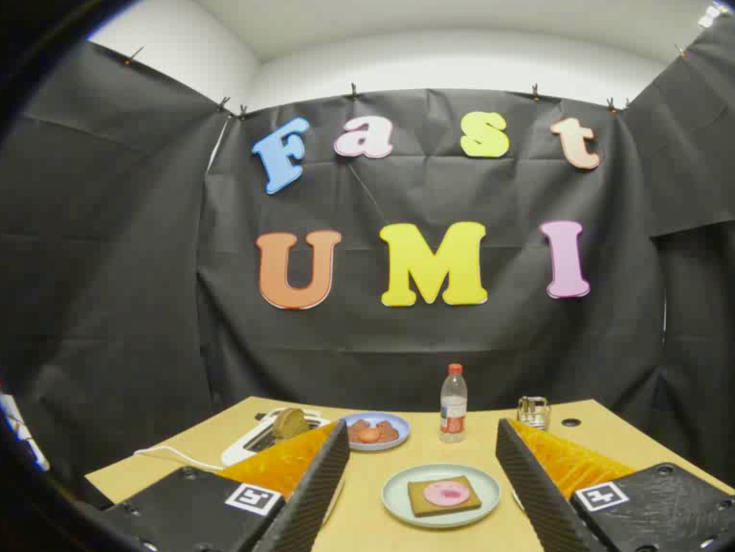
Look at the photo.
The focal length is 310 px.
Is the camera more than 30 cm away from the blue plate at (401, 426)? yep
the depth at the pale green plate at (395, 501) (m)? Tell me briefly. The depth of the pale green plate at (395, 501) is 0.373 m.
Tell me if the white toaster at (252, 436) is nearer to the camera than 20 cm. nope
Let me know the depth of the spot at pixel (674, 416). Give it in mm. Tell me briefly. The spot at pixel (674, 416) sits 528 mm from the camera.
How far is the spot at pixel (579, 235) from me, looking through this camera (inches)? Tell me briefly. The depth of the spot at pixel (579, 235) is 34.9 in.
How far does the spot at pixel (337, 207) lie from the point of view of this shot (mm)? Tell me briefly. From where the picture was taken, the spot at pixel (337, 207) is about 1065 mm away.
